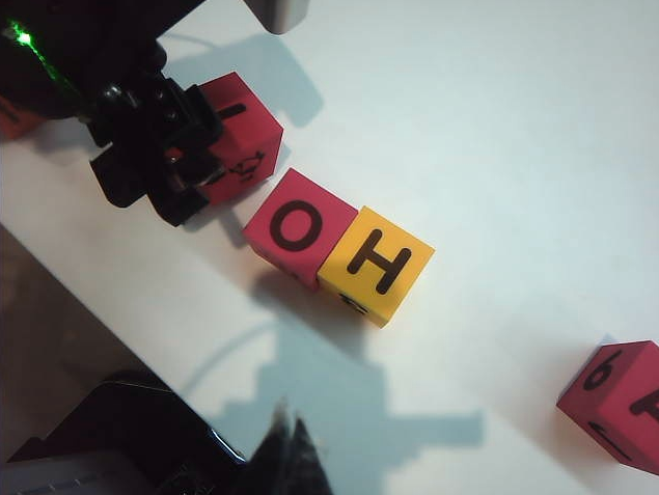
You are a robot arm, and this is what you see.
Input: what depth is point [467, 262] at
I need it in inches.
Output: It's 12.7 inches away.
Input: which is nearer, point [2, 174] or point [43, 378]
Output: Point [2, 174] is nearer the lens.
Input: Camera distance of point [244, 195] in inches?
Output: 13.2 inches or so.
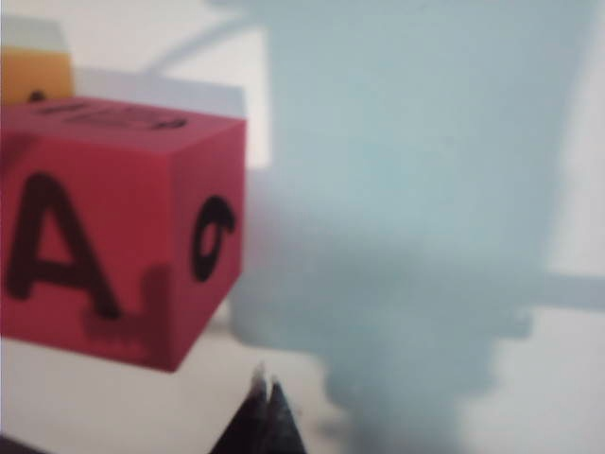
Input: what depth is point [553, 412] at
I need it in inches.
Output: It's 5.6 inches away.
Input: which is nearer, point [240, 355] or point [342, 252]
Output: Point [342, 252] is nearer the lens.
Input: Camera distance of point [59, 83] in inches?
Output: 5.0 inches or so.
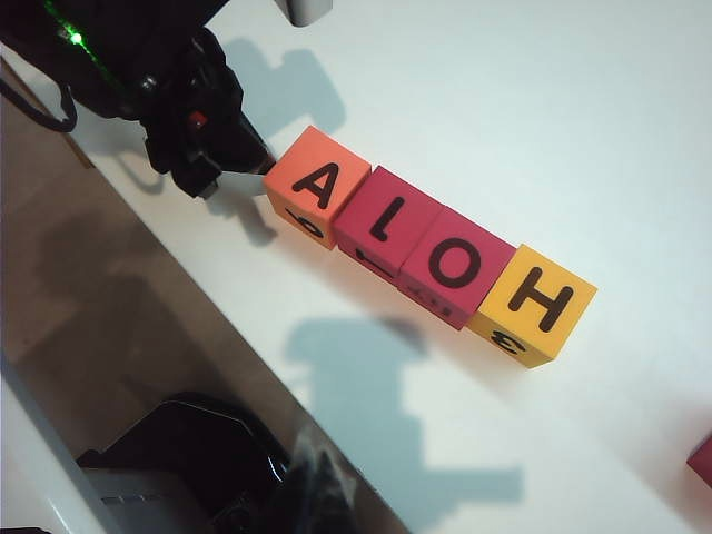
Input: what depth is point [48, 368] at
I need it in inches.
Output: It's 42.2 inches away.
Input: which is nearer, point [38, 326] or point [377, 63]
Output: Point [377, 63] is nearer the lens.
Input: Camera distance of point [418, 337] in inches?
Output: 13.2 inches or so.
